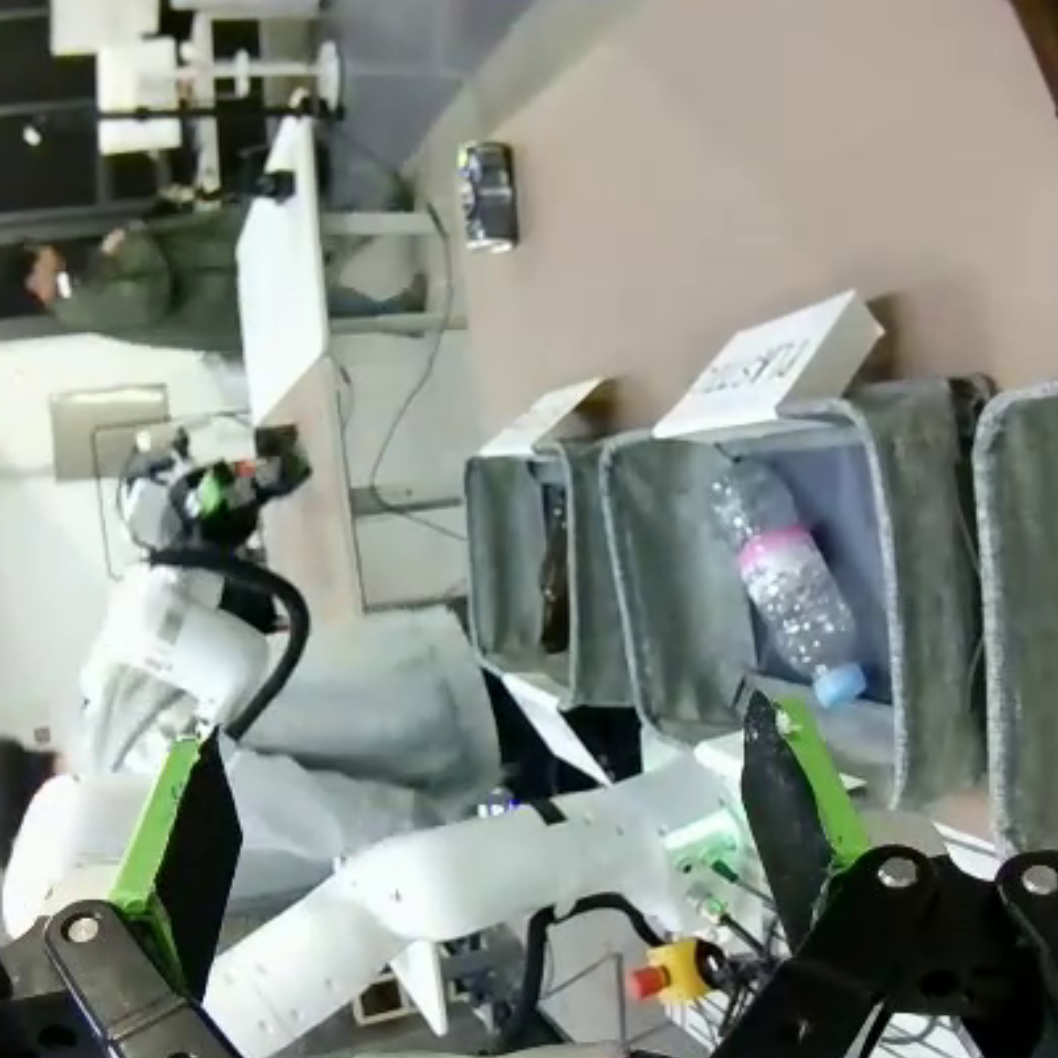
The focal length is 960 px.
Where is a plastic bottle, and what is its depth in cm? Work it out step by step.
Position in the image: (790, 579)
Endpoints: (752, 601), (825, 563)
Size in pixels = sqrt((825 - 752)^2 + (601 - 563)^2) = 82 px
True size ≈ 5.2 cm
Depth = focal length * true size / size in pixels = 960 * 5.2 / 82 = 60.9 cm
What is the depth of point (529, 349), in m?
1.011
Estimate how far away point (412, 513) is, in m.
2.028
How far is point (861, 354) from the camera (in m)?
0.468
